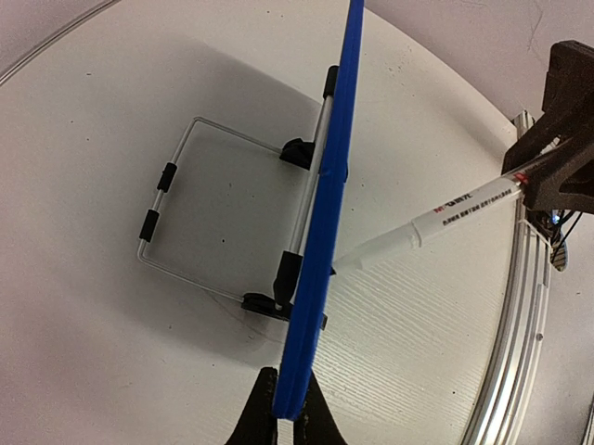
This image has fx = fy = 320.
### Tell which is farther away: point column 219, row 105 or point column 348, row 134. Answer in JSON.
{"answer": "point column 219, row 105"}

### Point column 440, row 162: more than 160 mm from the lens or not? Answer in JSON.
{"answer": true}

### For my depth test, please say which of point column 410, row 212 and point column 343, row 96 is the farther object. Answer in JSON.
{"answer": "point column 410, row 212"}

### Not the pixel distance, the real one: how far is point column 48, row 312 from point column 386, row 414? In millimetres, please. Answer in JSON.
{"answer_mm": 327}

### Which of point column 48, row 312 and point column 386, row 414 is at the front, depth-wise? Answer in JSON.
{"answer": "point column 48, row 312"}

